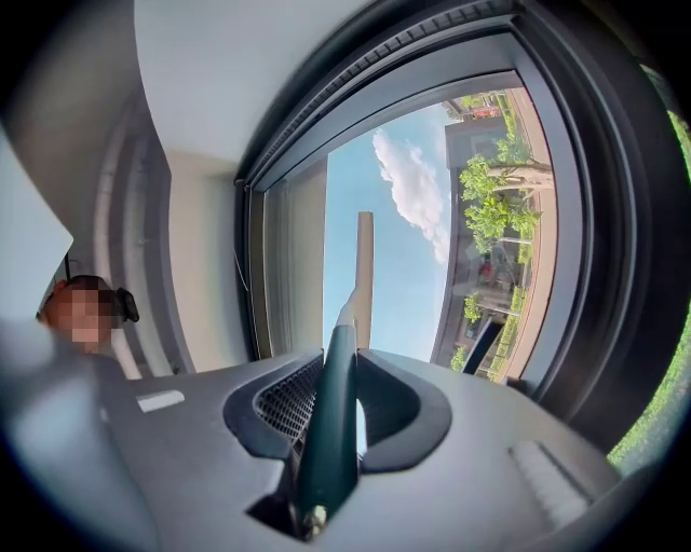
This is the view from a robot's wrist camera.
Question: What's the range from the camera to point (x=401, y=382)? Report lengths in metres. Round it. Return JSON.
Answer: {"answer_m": 0.06}

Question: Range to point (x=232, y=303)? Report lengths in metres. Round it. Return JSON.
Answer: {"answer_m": 0.61}

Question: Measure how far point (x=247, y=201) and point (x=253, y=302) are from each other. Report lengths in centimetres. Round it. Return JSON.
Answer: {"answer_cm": 36}

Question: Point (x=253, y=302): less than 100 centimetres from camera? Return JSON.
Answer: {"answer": true}

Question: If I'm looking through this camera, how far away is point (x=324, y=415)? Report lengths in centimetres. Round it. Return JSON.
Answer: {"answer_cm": 7}

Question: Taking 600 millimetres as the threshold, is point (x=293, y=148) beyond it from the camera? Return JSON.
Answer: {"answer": false}

